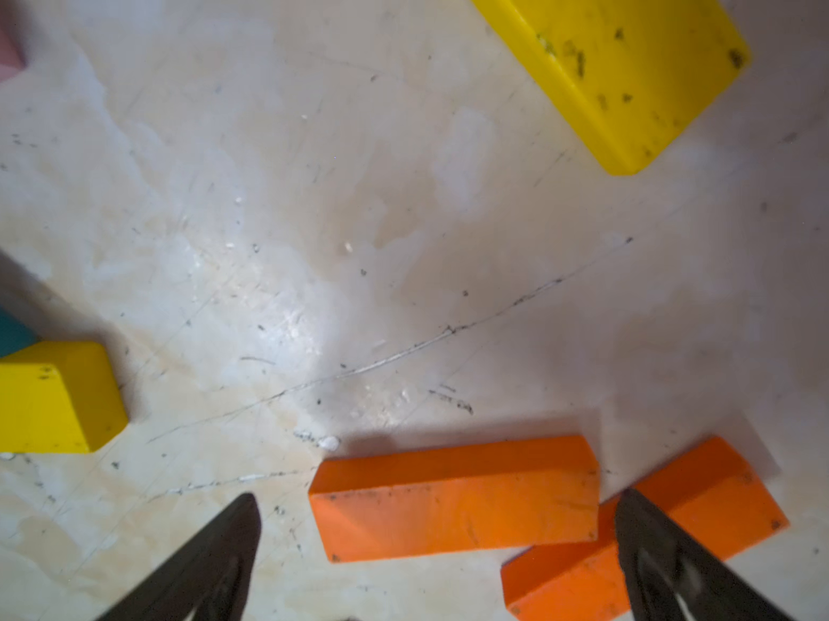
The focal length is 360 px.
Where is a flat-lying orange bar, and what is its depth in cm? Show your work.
Position in the image: (508, 493)
Opposite edges: (312, 512), (599, 486)
Span in pixels = sqrt((599 - 312)**2 + (512 - 486)**2) = 288 px
True span ~ 9.0 cm
Depth = focal length * true span / span in pixels = 360 * 9.0 / 288 = 11.2 cm
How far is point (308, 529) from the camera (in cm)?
13.6
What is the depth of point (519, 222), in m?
0.100
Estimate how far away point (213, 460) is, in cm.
12.7
